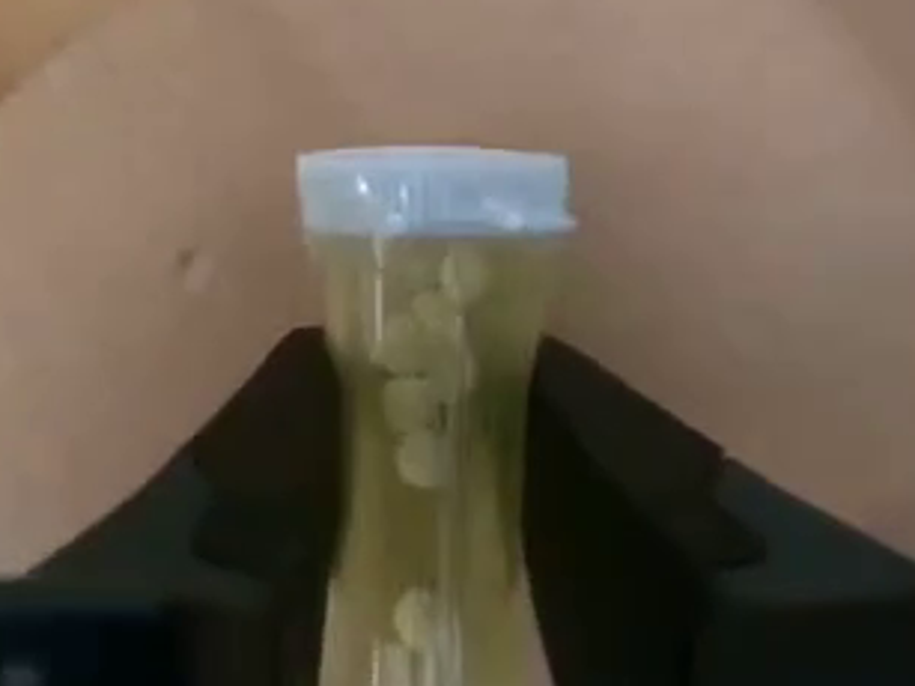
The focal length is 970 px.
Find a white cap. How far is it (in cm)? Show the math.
Pixel: (391, 189)
Opposite edges: (299, 190), (564, 190)
Size in pixels = 564 - 299 = 265 px
True size ≈ 2.6 cm
Distance = focal length * true size / size in pixels = 970 * 2.6 / 265 = 9.5 cm
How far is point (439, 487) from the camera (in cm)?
9.4
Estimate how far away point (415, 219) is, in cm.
9.4
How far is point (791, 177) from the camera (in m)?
0.101
